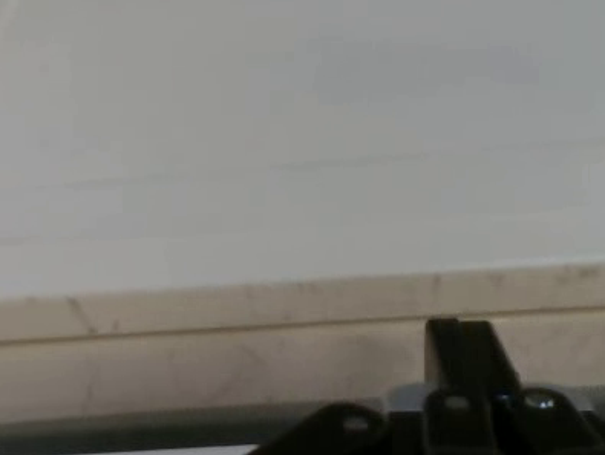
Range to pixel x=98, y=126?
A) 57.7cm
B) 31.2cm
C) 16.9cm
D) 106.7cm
B) 31.2cm
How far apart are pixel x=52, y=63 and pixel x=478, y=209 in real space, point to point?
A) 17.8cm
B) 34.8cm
A) 17.8cm
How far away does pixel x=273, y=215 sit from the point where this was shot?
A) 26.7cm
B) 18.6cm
A) 26.7cm
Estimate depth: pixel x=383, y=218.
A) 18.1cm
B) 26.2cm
B) 26.2cm
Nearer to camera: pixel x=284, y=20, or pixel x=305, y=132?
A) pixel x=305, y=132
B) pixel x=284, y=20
A) pixel x=305, y=132
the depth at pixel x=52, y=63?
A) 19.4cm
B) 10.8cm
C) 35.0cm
C) 35.0cm
